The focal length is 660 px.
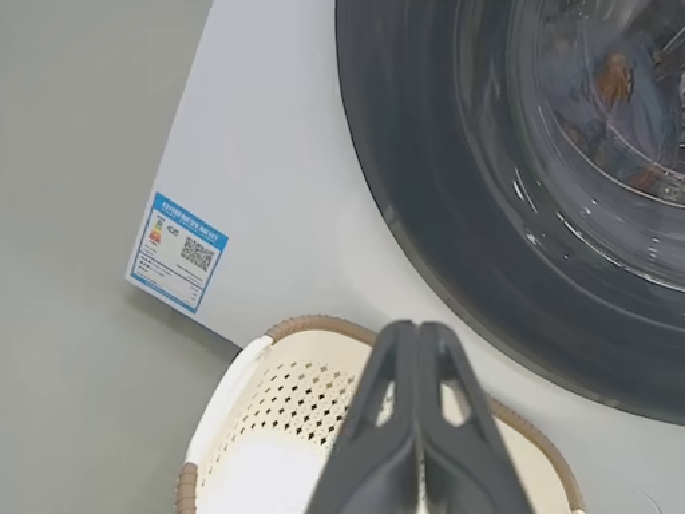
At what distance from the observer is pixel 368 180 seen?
433 mm

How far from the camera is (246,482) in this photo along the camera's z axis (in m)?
0.517

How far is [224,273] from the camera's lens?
0.529 meters

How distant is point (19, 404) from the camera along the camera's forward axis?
0.467m

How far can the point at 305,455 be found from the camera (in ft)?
1.777

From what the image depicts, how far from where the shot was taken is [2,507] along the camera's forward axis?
16.87 inches

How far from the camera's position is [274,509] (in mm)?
515
